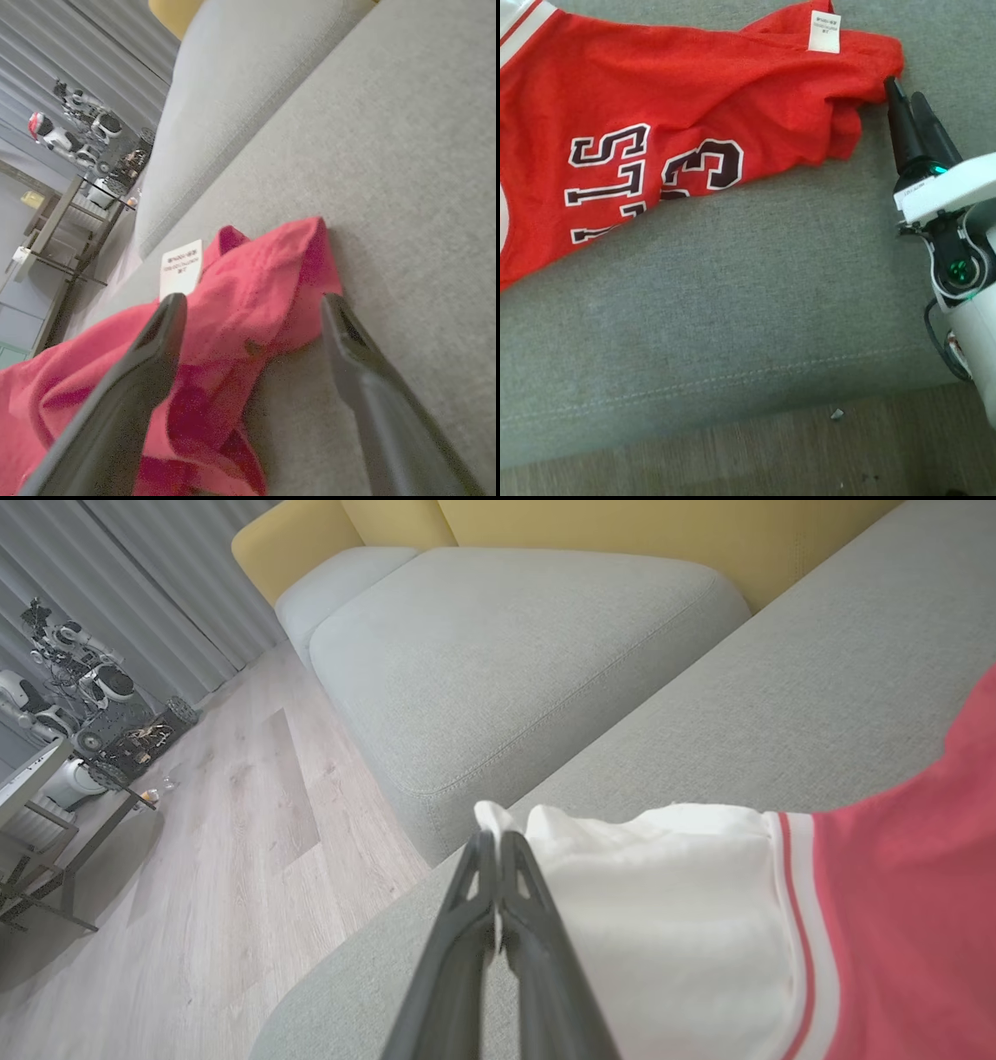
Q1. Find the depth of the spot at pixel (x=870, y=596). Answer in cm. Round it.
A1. About 36 centimetres.

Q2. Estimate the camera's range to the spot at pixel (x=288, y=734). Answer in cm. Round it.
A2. About 179 centimetres.

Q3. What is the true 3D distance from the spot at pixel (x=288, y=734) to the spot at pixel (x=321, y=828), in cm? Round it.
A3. About 78 centimetres.

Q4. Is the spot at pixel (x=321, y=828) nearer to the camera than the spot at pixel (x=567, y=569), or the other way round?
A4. The spot at pixel (x=567, y=569).

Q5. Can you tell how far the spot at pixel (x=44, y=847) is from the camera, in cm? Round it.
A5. About 224 centimetres.

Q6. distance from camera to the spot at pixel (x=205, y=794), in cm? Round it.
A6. About 175 centimetres.

